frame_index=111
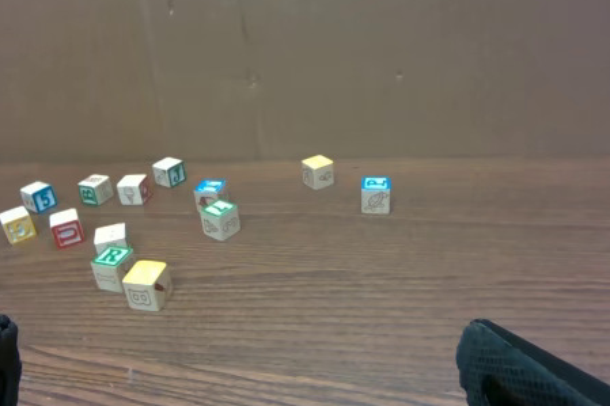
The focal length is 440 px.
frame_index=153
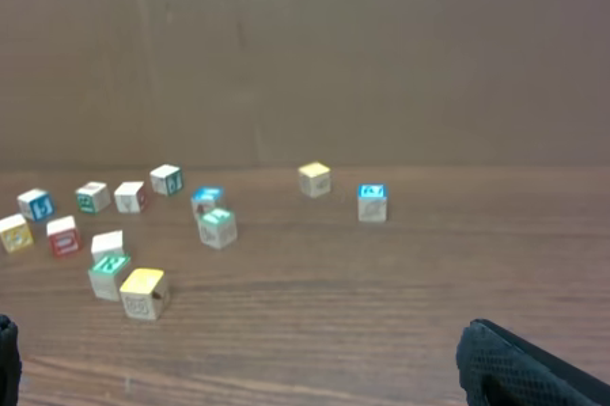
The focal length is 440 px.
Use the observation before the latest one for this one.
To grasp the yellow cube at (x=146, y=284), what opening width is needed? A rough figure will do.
approx. 4 cm
